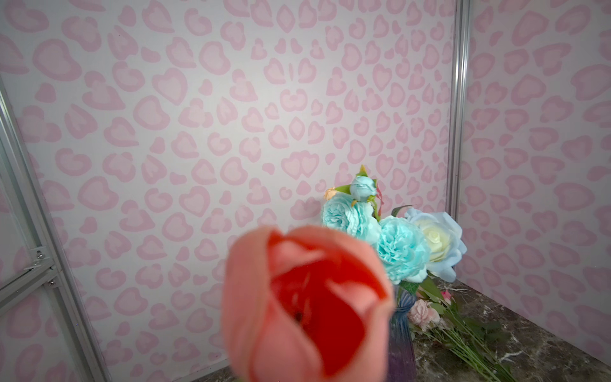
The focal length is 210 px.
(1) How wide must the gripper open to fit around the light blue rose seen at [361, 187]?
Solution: 2.6 centimetres
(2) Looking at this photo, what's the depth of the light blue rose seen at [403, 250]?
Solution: 23.5 centimetres
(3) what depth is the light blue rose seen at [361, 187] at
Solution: 21.3 centimetres
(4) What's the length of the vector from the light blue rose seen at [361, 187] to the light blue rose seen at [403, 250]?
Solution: 8.6 centimetres
